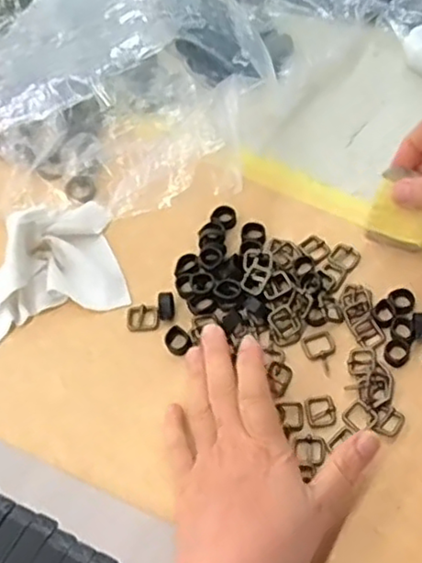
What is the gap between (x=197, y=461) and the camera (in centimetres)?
39.2

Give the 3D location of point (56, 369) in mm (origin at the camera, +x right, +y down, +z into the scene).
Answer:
(-106, 64, 473)

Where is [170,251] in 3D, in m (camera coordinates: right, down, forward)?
(-0.029, -0.021, 0.513)

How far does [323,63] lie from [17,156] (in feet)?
0.94

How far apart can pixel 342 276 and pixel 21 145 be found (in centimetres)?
29.0

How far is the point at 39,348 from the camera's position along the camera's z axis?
0.48m

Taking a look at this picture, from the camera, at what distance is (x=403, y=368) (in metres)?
0.43

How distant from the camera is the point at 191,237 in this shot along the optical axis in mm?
516

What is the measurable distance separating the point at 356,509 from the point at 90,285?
0.25 metres

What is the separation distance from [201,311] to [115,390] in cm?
8.2

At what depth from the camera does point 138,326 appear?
0.48 meters

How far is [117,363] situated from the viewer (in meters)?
0.47

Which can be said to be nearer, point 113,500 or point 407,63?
point 113,500

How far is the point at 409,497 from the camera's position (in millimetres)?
379

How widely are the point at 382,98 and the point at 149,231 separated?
0.25 m

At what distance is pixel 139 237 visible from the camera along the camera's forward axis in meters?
0.53

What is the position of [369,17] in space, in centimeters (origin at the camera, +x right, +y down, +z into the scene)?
(15.0, -24.3, 61.0)

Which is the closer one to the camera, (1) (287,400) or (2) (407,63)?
(1) (287,400)

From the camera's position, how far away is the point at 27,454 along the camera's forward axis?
437 millimetres

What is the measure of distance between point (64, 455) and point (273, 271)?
0.19 metres
